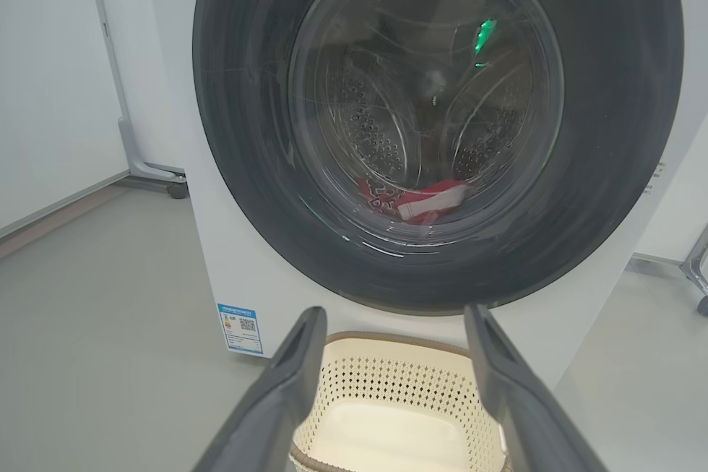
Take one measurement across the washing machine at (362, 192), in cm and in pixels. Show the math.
Actual size ~ 48.8 cm
Endpoints: (190, 192), (660, 192)
Apparent size = 660 - 190 = 470 px
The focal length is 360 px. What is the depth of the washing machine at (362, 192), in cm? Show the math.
Distance from the camera = focal length * actual size / apparent size = 360 * 48.8 / 470 = 37.4 cm
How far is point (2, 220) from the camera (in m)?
0.67
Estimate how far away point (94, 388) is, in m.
0.48
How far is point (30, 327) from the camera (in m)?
0.54
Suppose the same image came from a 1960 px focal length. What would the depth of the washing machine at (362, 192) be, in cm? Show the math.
Distance from the camera = focal length * actual size / apparent size = 1960 * 48.8 / 470 = 203.5 cm
